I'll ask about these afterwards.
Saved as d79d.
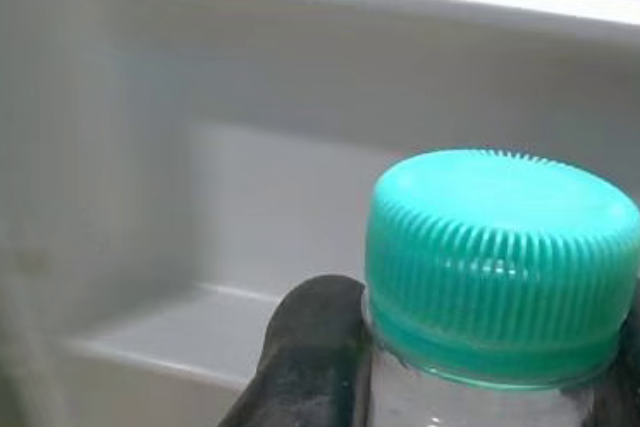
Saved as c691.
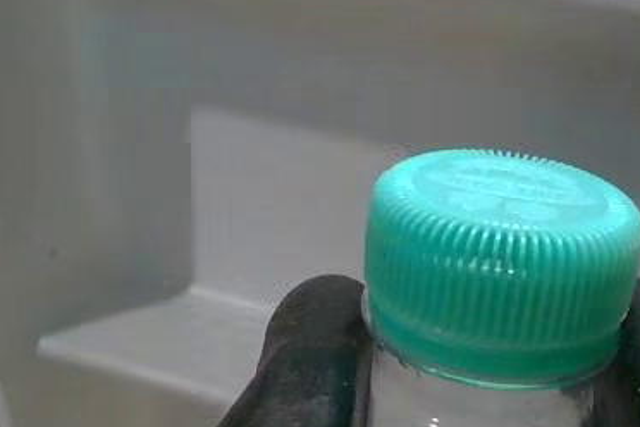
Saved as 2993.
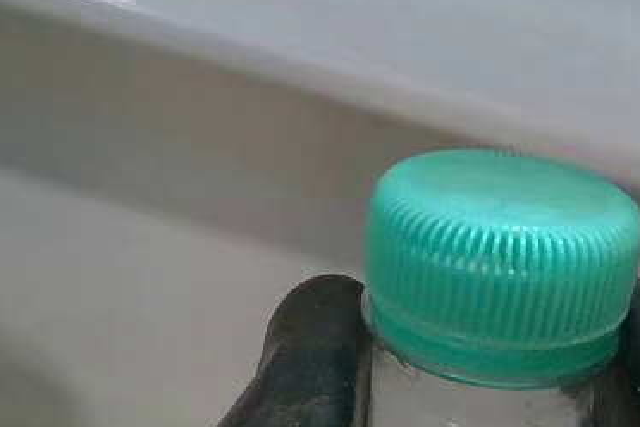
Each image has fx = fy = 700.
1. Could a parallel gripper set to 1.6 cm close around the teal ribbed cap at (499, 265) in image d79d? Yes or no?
no
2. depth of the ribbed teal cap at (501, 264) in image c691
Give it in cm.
The depth is 6.7 cm.
